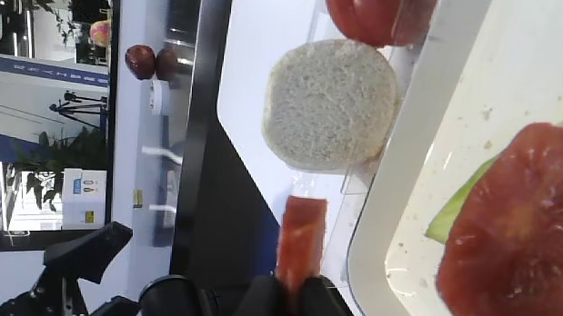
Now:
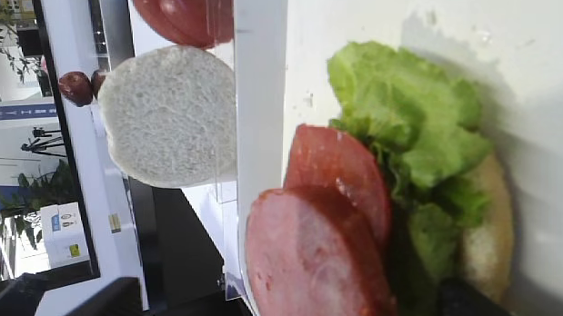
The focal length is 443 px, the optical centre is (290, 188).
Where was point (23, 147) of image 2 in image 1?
[51, 107]
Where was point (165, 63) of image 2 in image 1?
[340, 53]
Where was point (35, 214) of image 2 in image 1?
[47, 174]
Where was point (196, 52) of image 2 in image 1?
[369, 49]
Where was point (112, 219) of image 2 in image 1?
[136, 194]
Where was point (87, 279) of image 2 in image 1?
hidden
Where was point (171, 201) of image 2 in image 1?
[217, 187]
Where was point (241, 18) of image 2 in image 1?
[438, 27]
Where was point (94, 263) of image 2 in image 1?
hidden
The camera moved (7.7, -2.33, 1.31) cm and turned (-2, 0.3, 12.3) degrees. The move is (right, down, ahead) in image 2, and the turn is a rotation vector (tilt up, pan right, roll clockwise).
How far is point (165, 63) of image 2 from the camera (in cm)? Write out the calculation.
In image 1: (340, 53)
Lens distortion: small
Without the rotation = (340, 53) rotated by (2, -0.3, -12.3) degrees = (306, 29)
Shift in x = 306 - 165 = 141 px
Pixels from centre = 306 - 290 = 16 px
Depth = (focal length × move right - pixels from centre × move ahead) / shift = (443 × 7.7 - 16 × 1.31) / 141 = (3411.1 - 20.96) / 141 = 3390.14 / 141 = 24.0 cm
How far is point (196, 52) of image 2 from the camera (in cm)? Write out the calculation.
In image 1: (369, 49)
Lens distortion: small
Without the rotation = (369, 49) rotated by (2, -0.3, -12.3) degrees = (334, 18)
Shift in x = 334 - 196 = 138 px
Pixels from centre = 334 - 290 = 44 px
Depth = (focal length × move right - pixels from centre × move ahead) / shift = (443 × 7.7 - 44 × 1.31) / 138 = (3411.1 - 57.64) / 138 = 3353.46 / 138 = 24.3 cm
